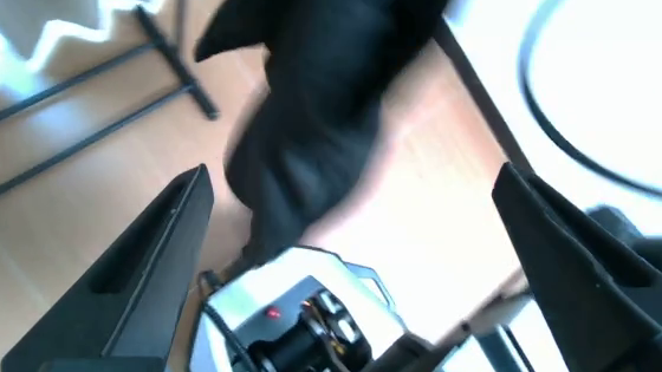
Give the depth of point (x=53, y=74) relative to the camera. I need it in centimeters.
~105.6 cm
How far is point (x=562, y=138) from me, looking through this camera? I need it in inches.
~60.0 in
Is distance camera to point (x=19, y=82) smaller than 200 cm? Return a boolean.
true
